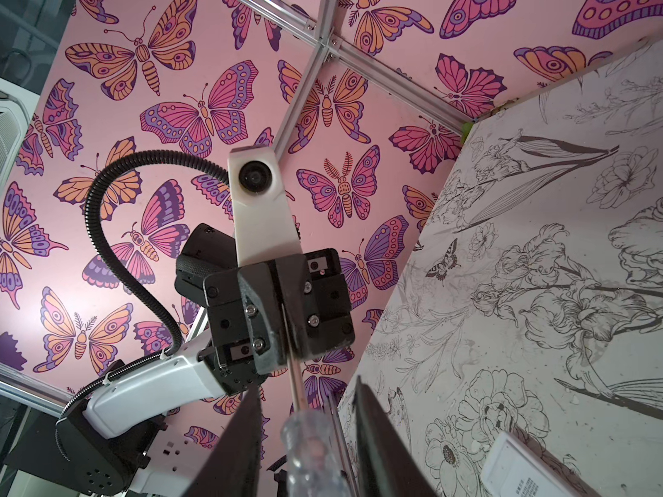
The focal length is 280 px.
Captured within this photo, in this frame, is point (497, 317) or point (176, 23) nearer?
point (497, 317)

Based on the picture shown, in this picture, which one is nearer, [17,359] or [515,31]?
[515,31]

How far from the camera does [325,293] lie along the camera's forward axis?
0.668ft

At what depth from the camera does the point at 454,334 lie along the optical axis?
0.448 m

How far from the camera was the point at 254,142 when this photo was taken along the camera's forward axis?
0.661 m

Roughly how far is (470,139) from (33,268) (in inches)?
41.89

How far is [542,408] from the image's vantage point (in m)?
0.300

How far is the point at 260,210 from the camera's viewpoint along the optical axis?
187mm

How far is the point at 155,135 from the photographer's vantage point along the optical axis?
0.626m

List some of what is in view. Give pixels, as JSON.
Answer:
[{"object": "clear handle", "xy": [310, 452]}]

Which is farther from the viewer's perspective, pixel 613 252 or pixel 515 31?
pixel 515 31

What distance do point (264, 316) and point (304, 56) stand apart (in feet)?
2.277

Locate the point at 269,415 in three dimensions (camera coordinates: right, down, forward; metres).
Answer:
(-0.169, 0.415, 0.743)

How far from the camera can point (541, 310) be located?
1.121 ft

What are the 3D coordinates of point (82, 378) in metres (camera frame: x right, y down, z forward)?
(-0.632, 0.308, 0.658)

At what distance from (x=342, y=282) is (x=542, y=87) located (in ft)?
1.867

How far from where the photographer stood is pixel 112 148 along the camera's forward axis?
2.020 feet

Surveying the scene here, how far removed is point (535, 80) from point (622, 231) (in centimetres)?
35.3
